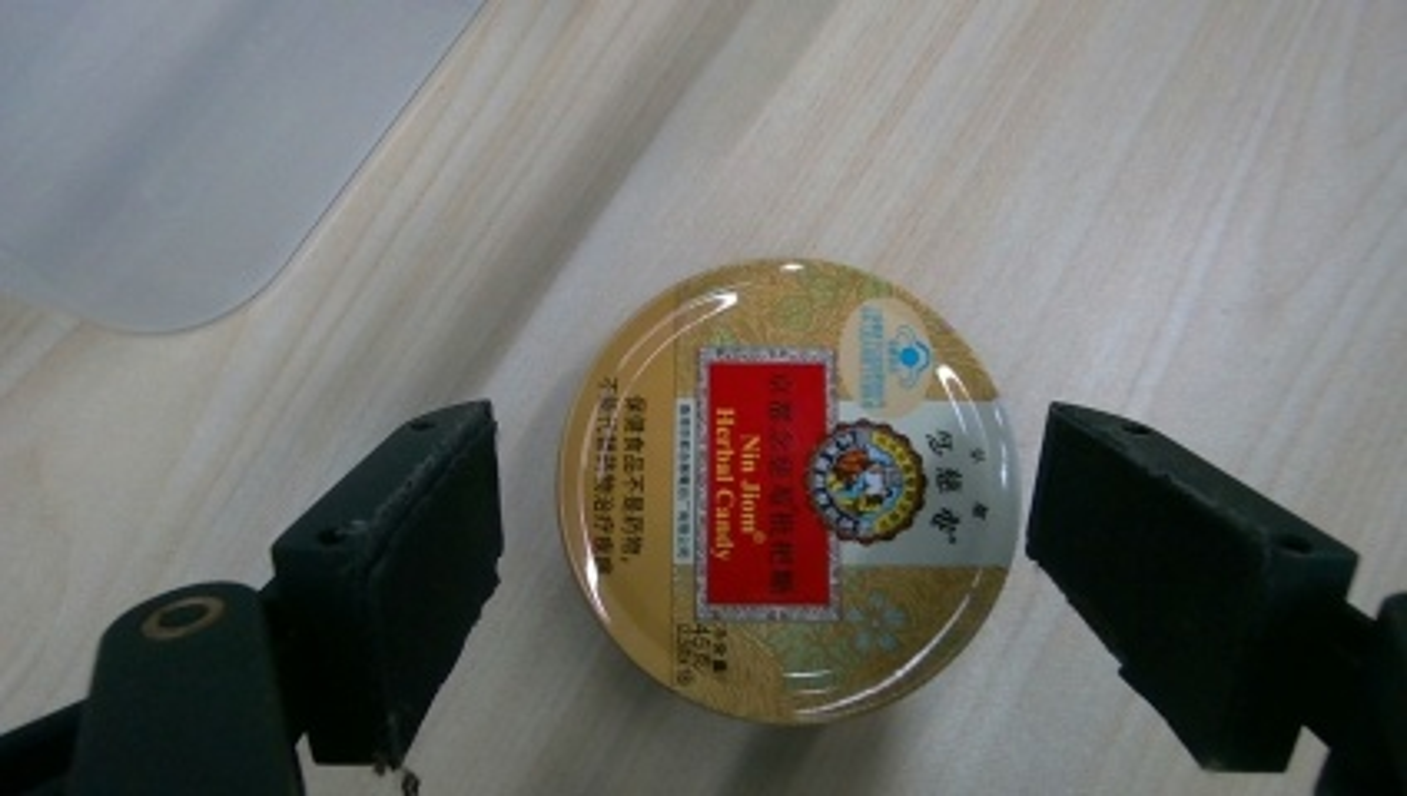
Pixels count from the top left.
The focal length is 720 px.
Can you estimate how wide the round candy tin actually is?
2.7 in
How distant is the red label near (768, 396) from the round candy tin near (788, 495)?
0.6 in
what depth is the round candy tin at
4.3 in
